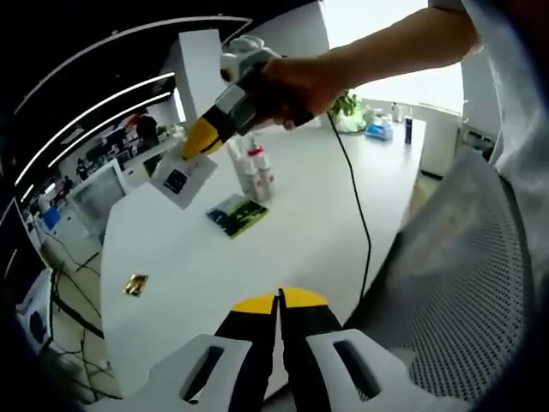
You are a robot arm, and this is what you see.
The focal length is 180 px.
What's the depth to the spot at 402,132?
85.9 cm

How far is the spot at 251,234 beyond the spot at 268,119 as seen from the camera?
15.7 cm

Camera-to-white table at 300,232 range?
36.1 cm

